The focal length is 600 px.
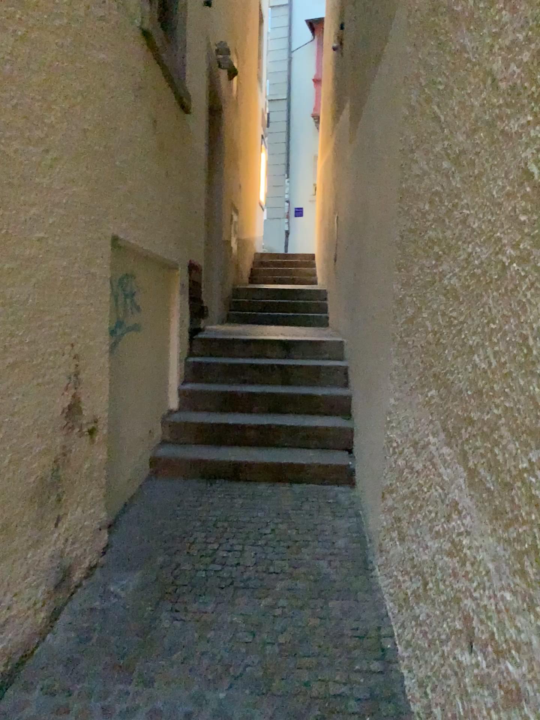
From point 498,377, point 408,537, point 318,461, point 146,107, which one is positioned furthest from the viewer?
point 318,461

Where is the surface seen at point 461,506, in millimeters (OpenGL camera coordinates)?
(441, -353, -1368)

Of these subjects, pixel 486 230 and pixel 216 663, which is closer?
pixel 486 230

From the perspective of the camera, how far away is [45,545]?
2.20 meters

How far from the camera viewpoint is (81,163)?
2387mm

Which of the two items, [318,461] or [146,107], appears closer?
[146,107]

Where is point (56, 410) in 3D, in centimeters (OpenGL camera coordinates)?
(-80, -22, -226)

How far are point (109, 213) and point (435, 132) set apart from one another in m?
1.62

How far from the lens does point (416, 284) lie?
6.63ft

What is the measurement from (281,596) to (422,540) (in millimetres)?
948

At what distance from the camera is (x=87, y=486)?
267cm

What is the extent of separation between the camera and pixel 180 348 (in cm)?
480

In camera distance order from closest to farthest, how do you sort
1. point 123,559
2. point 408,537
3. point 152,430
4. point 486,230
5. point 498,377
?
1. point 498,377
2. point 486,230
3. point 408,537
4. point 123,559
5. point 152,430

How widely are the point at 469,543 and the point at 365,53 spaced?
132 inches

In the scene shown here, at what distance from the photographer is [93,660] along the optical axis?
2.02 m

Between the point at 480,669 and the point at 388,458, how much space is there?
1281mm

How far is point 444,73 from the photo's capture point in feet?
5.59

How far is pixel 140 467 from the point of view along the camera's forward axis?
154 inches

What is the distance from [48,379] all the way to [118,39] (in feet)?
5.59

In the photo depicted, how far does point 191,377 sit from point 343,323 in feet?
4.24

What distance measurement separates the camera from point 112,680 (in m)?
1.92

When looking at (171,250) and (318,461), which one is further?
(171,250)

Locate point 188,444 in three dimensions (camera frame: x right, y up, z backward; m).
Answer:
(-0.56, -0.65, -4.19)
